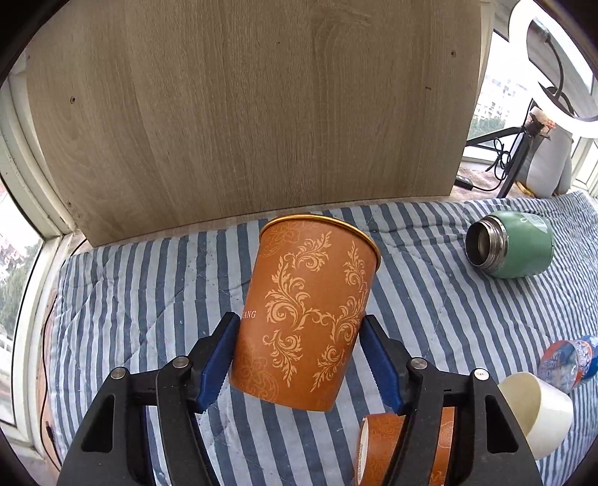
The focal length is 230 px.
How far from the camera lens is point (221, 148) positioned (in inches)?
6.89

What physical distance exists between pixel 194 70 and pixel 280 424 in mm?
262

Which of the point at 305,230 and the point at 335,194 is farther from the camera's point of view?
the point at 335,194

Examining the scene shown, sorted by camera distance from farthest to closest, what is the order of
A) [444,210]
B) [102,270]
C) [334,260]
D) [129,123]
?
[444,210] > [102,270] > [129,123] > [334,260]

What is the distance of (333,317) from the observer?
9.2cm

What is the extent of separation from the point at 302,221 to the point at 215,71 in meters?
0.14

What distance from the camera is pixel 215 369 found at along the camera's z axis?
0.08m

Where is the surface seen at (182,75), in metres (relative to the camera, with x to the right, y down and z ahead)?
(-0.090, -0.138, 0.119)

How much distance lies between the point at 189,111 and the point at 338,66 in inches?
4.89

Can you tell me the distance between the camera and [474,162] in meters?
0.32

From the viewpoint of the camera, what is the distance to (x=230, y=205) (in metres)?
0.22

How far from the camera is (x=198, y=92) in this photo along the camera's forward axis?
133mm

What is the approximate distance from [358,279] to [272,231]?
4.8 centimetres

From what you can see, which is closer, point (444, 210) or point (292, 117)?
point (292, 117)

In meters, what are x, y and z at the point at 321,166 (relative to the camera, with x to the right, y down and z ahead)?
(0.021, -0.083, 0.205)

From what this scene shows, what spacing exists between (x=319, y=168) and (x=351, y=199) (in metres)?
0.05

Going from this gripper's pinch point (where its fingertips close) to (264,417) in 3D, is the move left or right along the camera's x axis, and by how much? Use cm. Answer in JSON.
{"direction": "left", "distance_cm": 2.4}

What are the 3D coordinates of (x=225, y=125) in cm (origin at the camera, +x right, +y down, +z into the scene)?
(-6.1, -10.7, 16.0)

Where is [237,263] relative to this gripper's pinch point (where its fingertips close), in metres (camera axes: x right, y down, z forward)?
(-0.052, -0.028, 0.058)

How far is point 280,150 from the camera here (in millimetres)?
187

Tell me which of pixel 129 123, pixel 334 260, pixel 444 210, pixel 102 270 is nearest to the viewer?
pixel 334 260

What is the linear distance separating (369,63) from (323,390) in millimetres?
223

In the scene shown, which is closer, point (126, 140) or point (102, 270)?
point (126, 140)

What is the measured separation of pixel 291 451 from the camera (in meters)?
0.11

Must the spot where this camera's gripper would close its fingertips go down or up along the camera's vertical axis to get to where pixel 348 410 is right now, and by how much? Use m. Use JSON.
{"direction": "down", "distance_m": 0.070}

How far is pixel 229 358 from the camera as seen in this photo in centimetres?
9.2

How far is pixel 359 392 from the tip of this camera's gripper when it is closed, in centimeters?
7.3
